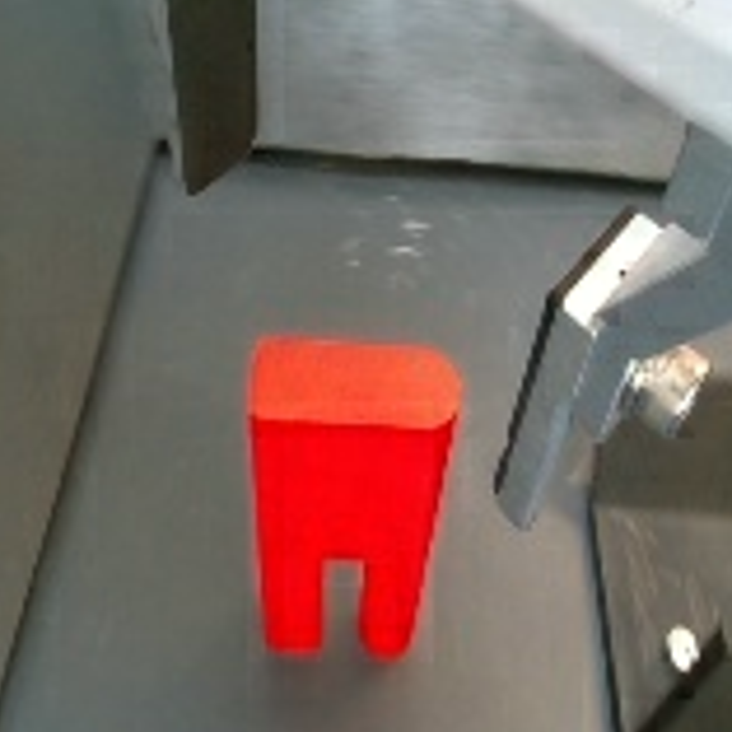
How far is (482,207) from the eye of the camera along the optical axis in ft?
1.238

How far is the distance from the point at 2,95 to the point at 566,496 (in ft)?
0.863

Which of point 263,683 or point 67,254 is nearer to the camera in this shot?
point 263,683

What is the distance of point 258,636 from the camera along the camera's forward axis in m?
0.254

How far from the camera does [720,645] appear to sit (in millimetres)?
186

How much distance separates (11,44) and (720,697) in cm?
32.4

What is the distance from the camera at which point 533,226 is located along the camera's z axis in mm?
373

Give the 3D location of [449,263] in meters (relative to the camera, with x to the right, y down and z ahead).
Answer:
(0.039, -0.036, 0.356)

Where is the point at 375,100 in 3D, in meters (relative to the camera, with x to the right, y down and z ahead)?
(0.004, -0.099, 0.375)

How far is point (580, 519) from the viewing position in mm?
288

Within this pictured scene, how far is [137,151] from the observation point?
36.4cm

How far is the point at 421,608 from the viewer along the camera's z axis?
0.851 feet

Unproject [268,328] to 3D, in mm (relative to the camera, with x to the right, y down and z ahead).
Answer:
(-44, -12, 328)

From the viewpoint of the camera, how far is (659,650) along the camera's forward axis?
25.5 cm

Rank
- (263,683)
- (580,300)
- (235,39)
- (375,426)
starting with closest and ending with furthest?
(580,300) → (235,39) → (375,426) → (263,683)

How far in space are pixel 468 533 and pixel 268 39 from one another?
0.700 ft

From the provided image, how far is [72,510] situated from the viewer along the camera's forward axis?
0.274 metres

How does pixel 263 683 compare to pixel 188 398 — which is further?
pixel 188 398

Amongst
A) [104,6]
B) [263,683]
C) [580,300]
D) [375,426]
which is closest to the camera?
[580,300]

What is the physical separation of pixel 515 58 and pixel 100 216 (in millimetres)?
208

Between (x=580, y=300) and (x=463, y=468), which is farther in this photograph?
(x=463, y=468)

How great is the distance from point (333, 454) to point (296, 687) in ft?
0.301

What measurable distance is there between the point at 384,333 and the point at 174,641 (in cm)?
13.9
